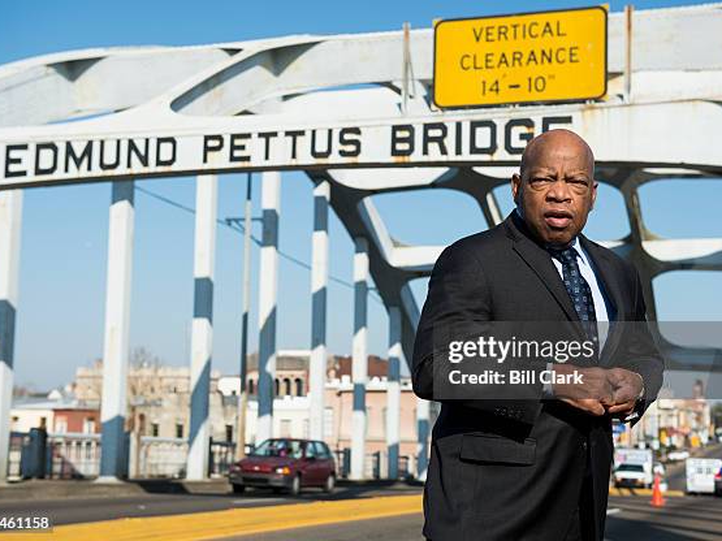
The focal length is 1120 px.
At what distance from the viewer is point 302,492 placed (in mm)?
26704

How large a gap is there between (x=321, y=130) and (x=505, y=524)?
12911mm

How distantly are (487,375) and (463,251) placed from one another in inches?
13.7

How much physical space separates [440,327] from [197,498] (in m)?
18.2

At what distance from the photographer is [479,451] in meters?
2.29

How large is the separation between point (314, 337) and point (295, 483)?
850cm

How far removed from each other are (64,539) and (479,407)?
7499mm

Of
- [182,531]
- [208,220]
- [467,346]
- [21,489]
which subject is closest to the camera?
[467,346]

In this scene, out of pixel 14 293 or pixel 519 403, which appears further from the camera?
pixel 14 293

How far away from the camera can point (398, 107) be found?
24.9 m

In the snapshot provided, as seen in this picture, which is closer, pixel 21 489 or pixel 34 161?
pixel 34 161

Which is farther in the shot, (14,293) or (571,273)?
(14,293)

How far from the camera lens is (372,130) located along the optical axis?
48.5 ft

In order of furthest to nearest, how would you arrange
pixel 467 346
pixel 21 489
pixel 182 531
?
pixel 21 489, pixel 182 531, pixel 467 346

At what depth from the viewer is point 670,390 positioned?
8.27ft

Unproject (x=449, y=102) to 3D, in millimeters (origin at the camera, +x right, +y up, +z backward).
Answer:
(1197, 2280, -15093)

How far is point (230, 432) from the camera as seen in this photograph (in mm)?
76568

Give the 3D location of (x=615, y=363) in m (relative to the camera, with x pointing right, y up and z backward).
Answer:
(0.55, -0.20, -2.40)

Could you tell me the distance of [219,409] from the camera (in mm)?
76006

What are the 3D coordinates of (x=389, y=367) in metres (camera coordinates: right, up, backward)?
(1.08, -3.66, -42.06)

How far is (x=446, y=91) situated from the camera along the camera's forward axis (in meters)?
15.1

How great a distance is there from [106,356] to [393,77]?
9414 millimetres

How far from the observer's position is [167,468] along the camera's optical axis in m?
31.7
